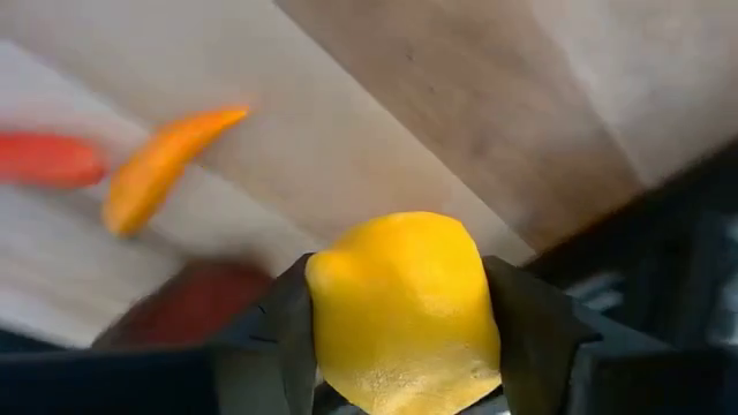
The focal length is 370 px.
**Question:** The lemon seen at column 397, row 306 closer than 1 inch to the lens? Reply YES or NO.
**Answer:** NO

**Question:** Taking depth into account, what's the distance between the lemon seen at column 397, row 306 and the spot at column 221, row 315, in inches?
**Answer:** Just about 2.6 inches.

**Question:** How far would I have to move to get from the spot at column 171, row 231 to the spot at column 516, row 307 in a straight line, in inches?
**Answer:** Straight line: 4.7 inches.

